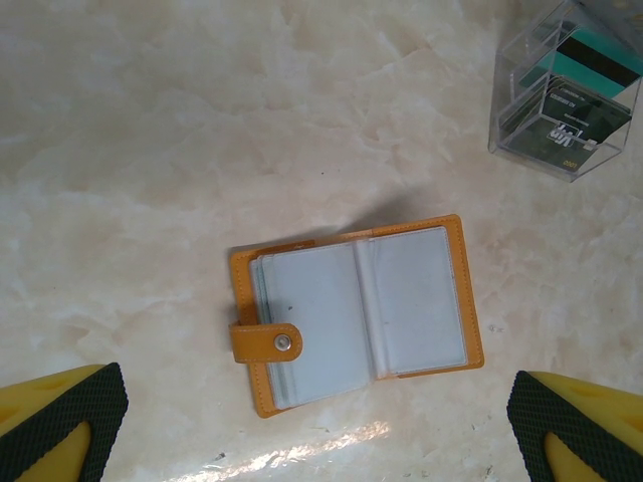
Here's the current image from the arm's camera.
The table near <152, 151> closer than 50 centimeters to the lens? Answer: yep
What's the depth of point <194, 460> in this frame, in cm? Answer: The estimated depth of point <194, 460> from the camera is 22.9 centimeters.
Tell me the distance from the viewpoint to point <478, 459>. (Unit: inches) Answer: In camera coordinates, point <478, 459> has a depth of 12.0 inches.
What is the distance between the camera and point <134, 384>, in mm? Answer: From the lens, point <134, 384> is about 220 millimeters away.
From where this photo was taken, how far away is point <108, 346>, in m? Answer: Along the camera's viewing axis, point <108, 346> is 0.217 meters out.
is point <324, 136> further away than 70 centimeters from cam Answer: nope
